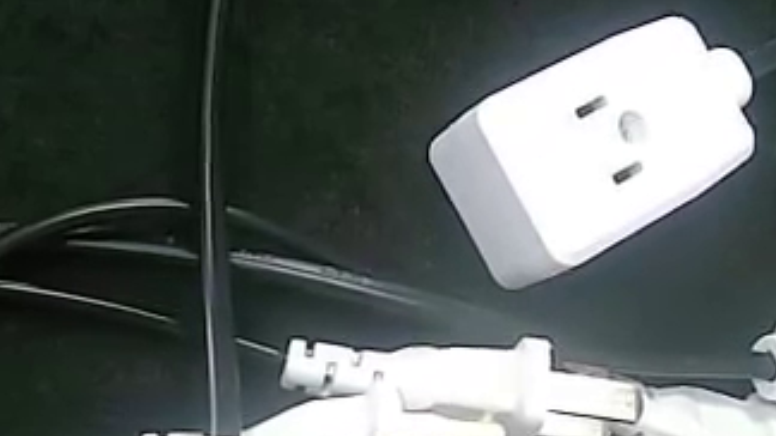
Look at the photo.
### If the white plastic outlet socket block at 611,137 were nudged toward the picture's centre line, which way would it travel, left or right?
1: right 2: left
2: left

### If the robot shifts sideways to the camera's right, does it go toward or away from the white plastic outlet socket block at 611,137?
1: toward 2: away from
1: toward

